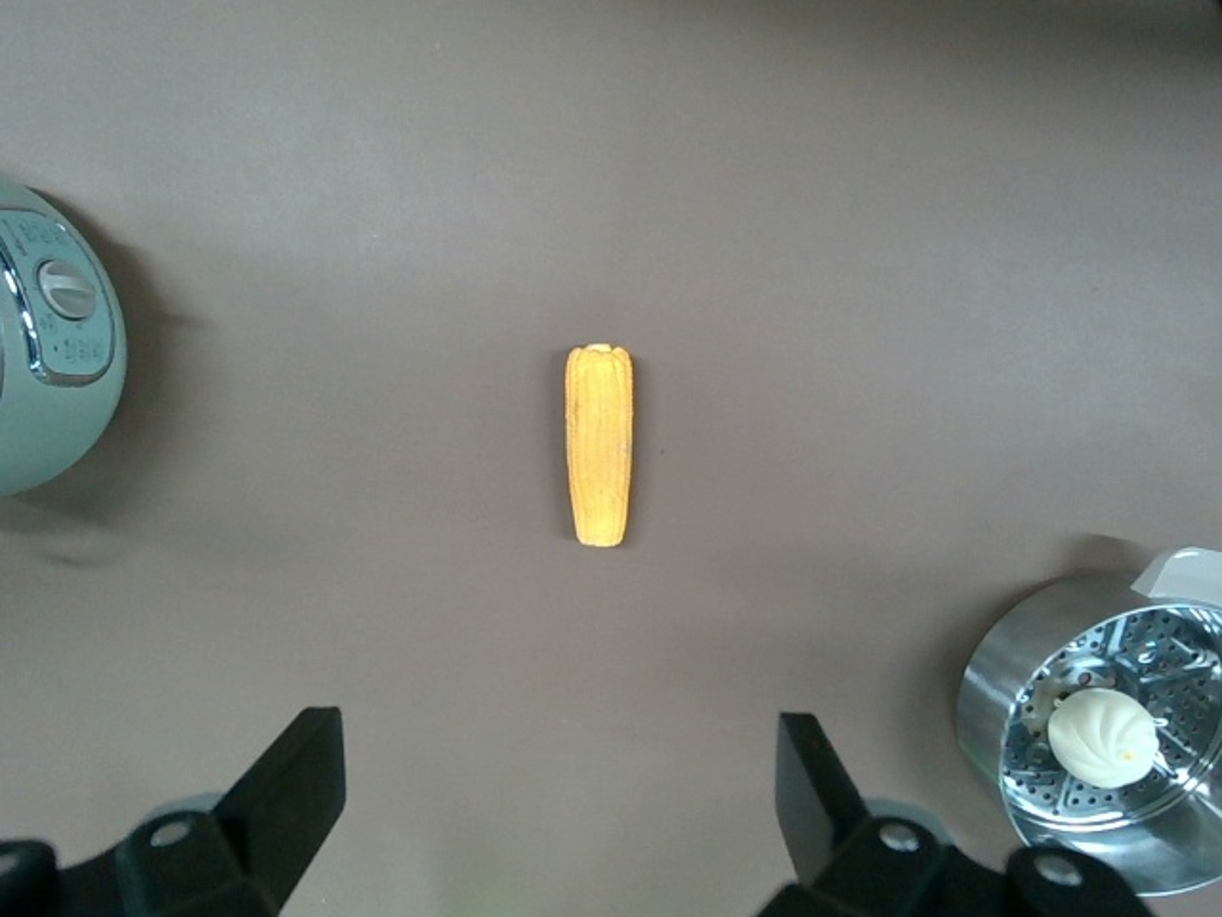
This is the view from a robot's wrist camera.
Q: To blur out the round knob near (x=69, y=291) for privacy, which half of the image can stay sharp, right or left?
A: Right.
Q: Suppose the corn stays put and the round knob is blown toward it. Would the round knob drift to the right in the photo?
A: Yes.
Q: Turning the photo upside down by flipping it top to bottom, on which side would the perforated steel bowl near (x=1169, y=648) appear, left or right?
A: Right.
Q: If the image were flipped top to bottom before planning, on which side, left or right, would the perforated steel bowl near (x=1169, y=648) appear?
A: Right.
